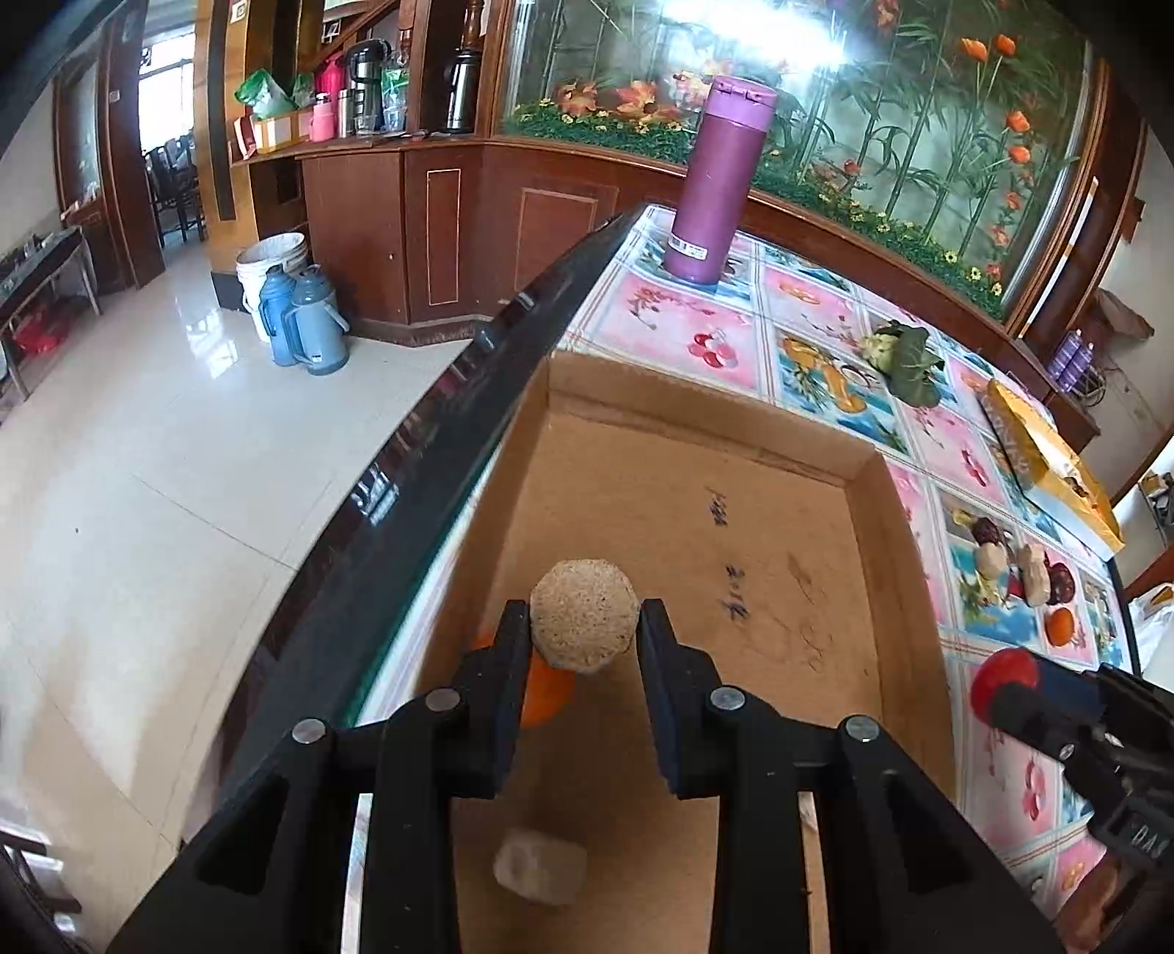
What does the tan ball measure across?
It's about 0.027 meters across.
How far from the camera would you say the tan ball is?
Somewhere near 0.111 meters.
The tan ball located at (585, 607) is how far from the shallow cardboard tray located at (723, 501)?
Around 0.142 meters, point to point.
